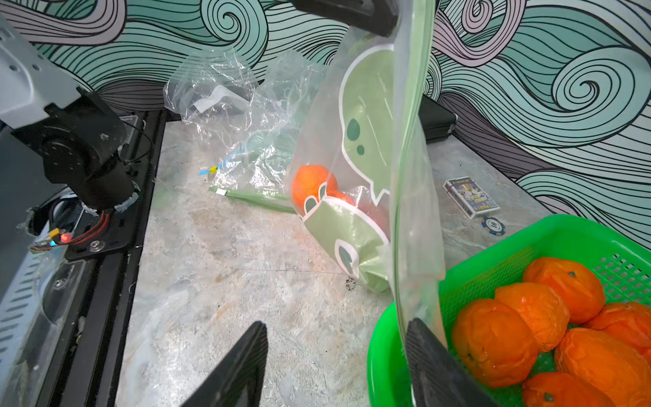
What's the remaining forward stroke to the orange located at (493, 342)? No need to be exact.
0.08 meters
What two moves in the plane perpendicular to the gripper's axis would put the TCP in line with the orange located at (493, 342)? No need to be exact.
0.16 meters right, 0.13 meters down
